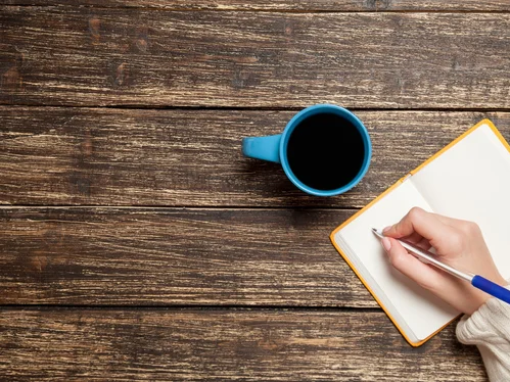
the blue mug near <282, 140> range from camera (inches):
30.7
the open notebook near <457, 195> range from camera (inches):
33.3
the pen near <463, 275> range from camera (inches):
31.0
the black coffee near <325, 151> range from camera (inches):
31.3
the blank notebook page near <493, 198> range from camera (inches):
33.3
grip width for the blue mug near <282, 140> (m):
0.077
